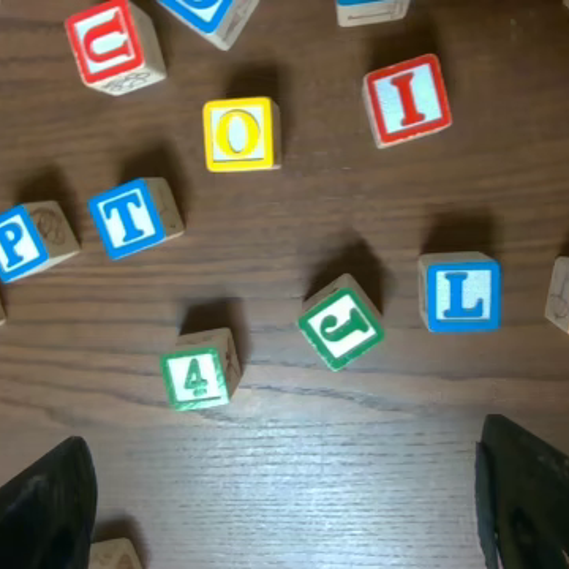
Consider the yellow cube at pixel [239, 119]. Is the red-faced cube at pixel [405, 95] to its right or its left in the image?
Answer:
Right.
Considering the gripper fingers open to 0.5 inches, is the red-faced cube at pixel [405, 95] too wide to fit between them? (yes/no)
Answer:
Yes.
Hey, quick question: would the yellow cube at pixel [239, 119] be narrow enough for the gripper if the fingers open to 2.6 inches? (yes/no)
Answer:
Yes.
